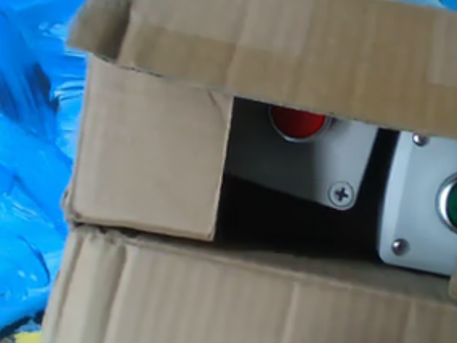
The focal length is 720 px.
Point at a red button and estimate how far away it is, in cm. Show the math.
Location: (297, 122)
Edge pixels: (271, 120), (321, 130)
Span in pixels = √((321 - 271)² + (130 - 120)²) = 51 px
Actual span ≈ 2.3 cm
Depth = focal length · actual span / span in pixels = 720 · 2.3 / 51 = 32.5 cm
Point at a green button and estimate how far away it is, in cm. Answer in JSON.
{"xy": [456, 199], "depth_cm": 32.7}
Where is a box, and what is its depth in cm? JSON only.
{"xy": [335, 204], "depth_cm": 32.8}
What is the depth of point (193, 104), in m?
0.274
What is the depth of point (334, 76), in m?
0.254
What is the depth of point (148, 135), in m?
0.274
